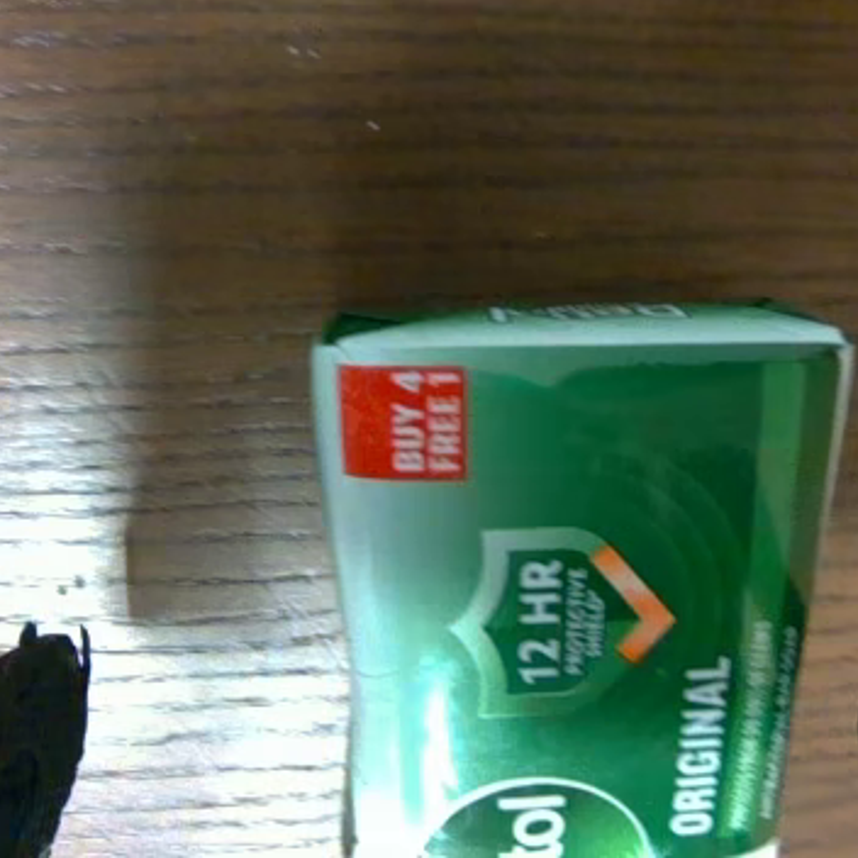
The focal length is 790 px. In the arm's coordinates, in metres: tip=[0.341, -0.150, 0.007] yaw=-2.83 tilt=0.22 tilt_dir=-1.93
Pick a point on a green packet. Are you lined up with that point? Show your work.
Green packet: at (578, 452)
Going straight down, the gripper lands at: (468, 705)
Gap right in the picture ≈ 0.009 m
Gap up in the picture ≈ 0.035 m
Picture right, in the arm's axes = (cos(yaw), sin(yaw)) = (cos(-2.83), sin(-2.83)) = (-0.952, -0.307)
Picture up, in the arm's axes = (-sin(yaw), cos(yaw)) = (0.307, -0.952)
Move = gap right · picture right + gap up · picture up = 0.009 · (-0.952, -0.307) + 0.035 · (0.307, -0.952) = (0.002, -0.036) m
Goal = tip + move = (0.341, -0.150) + (0.002, -0.036) = (0.343, -0.186) m
Distance to move = √(0.002² + (-0.036)²) = 0.036 m
Lined up (within 0.02 m)? 0.036 ≥ 0.02, so no
